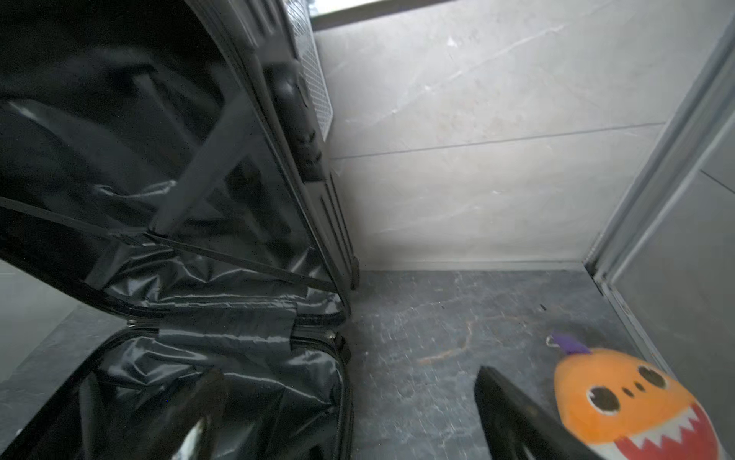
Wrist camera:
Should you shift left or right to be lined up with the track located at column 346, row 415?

I'm going with left.

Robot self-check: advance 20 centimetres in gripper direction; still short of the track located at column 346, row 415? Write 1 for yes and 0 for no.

0

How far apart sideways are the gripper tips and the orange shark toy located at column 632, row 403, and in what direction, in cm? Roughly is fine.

Just about 26 centimetres right.

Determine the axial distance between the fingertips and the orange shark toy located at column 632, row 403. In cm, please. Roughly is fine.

That'd be 9 centimetres.

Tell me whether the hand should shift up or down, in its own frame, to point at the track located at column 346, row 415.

The gripper should go down.

